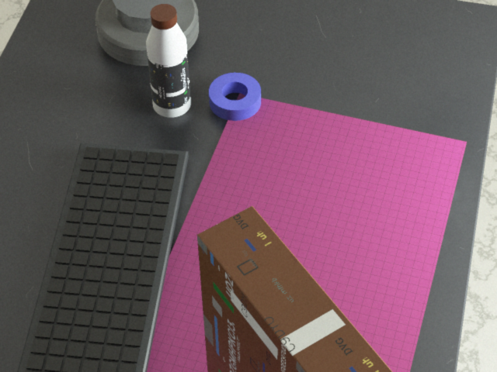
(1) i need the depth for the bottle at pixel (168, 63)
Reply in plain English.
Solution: Looks like 1.33 metres.
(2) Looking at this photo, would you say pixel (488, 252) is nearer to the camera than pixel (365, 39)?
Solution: No
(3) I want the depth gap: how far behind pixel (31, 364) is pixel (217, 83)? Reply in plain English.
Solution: Estimated 0.25 metres.
